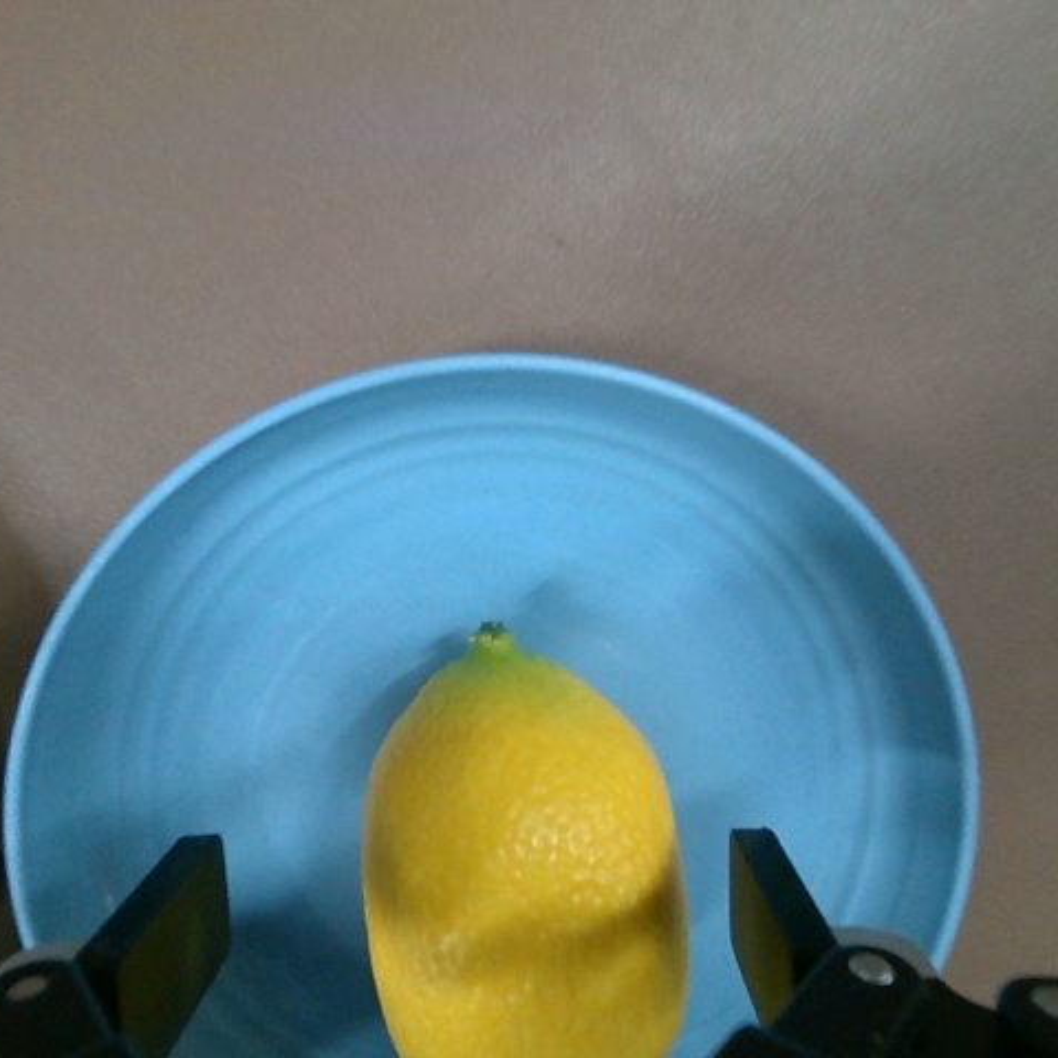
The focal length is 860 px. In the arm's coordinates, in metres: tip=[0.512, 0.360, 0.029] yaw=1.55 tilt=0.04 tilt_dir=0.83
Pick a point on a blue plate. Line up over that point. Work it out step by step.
Blue plate: pixel (225, 574)
Spot straight below the gripper: (480, 842)
Gap right in the image: about -0.049 m
Gap up in the image: about 0.051 m
Image right, in the arm's axes = (cos(yaw), sin(yaw)) = (cos(1.55), sin(1.55)) = (0.021, 1.000)
Image up, in the arm's axes = (-sin(yaw), cos(yaw)) = (-1.000, 0.021)
Move = gap right * image right + gap up * image up = -0.049 * (0.021, 1.000) + 0.051 * (-1.000, 0.021) = (-0.052, -0.048) m
New position = tip + move = (0.512, 0.360) + (-0.052, -0.048) = (0.460, 0.312) m
Distance to move = sqrt((-0.052)^2 + (-0.048)^2) = 0.071 m
Lined up before the move (within 0.02 m)? 0.071 >= 0.02, so no
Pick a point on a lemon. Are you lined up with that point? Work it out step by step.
Lemon: pixel (525, 847)
Spot straight below the gripper: (480, 842)
Gap right in the image: about 0.009 m
Gap up in the image: about 0.013 m
Image right, in the arm's axes = (cos(yaw), sin(yaw)) = (cos(1.55), sin(1.55)) = (0.021, 1.000)
Image up, in the arm's axes = (-sin(yaw), cos(yaw)) = (-1.000, 0.021)
Move = gap right * image right + gap up * image up = 0.009 * (0.021, 1.000) + 0.013 * (-1.000, 0.021) = (-0.013, 0.009) m
New position = tip + move = (0.512, 0.360) + (-0.013, 0.009) = (0.499, 0.369) m
Distance to move = sqrt((-0.013)^2 + 0.009^2) = 0.016 m
Lined up (within 0.02 m)? 0.016 < 0.02, so yes
